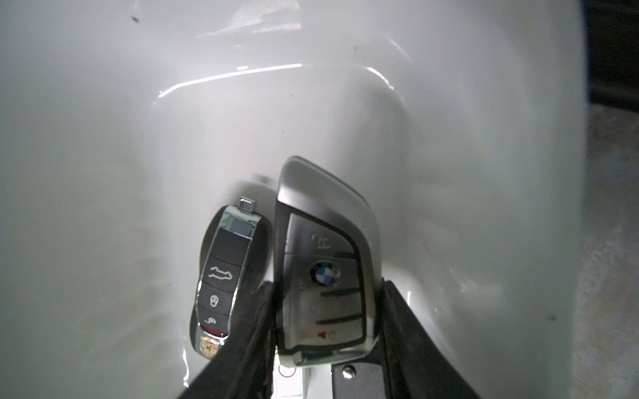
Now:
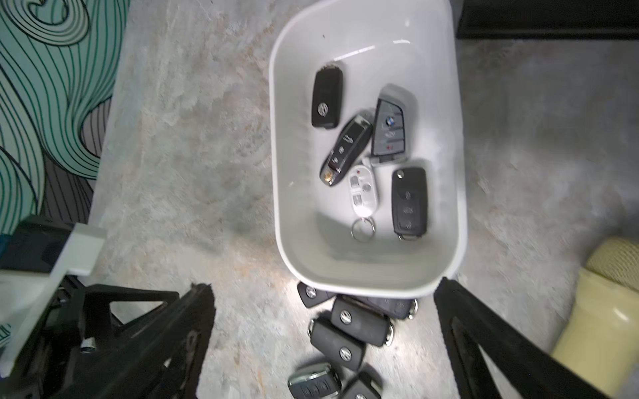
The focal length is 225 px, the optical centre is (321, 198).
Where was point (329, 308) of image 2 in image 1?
out of view
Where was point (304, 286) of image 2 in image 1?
out of view
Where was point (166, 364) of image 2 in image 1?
on the gripper
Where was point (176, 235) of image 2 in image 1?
out of view
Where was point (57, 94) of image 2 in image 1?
out of view
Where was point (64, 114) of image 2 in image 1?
out of view
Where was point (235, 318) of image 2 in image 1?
out of view
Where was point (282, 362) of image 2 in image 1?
out of view
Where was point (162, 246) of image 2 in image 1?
out of view
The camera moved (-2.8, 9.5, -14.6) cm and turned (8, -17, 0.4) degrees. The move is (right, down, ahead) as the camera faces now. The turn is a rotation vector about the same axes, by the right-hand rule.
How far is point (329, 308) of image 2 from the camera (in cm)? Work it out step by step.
Same point in image 1: out of view, so can't triangulate
Depth by eye ≈ 26.0 cm
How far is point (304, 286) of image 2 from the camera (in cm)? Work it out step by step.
Same point in image 1: out of view, so can't triangulate
Depth by eye ≈ 26.1 cm
